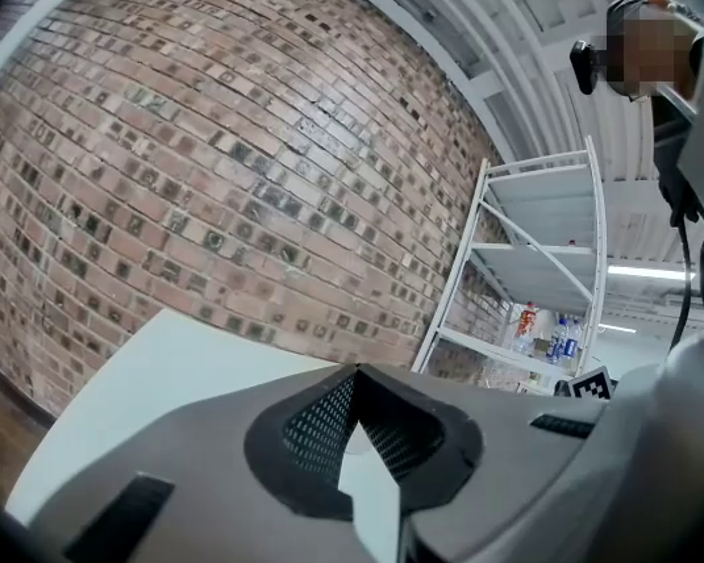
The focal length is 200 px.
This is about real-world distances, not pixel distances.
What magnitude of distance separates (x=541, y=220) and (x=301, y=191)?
1430 mm

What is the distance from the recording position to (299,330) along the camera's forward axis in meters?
0.585

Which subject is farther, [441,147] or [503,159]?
[503,159]

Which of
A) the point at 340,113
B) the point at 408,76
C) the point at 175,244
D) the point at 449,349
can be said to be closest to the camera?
the point at 175,244

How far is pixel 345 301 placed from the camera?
25.47 inches

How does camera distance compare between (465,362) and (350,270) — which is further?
(465,362)

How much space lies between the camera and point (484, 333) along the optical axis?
1316 millimetres

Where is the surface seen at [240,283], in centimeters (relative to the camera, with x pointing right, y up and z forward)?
(-29.8, -1.0, 49.5)

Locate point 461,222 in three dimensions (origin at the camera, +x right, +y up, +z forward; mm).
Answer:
(565, 294, 912)

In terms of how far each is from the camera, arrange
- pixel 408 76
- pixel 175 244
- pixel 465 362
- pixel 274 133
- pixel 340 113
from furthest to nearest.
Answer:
pixel 465 362, pixel 408 76, pixel 340 113, pixel 274 133, pixel 175 244

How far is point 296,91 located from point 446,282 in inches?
39.16

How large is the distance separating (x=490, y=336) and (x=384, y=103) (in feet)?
5.607

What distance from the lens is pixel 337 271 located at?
62.3 cm

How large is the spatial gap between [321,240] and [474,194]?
3.136 feet

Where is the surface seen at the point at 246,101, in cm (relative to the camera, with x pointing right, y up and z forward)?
(-33.0, 53.5, 42.0)

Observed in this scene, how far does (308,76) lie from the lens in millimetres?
480

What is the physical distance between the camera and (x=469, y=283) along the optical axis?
110.5cm

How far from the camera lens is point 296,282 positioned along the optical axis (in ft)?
1.860

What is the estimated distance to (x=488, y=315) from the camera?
1313 millimetres

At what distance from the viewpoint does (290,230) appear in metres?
0.540

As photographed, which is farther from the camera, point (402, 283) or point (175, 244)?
point (402, 283)

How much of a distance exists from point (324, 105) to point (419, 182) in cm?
48.1

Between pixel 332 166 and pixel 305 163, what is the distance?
0.288 ft
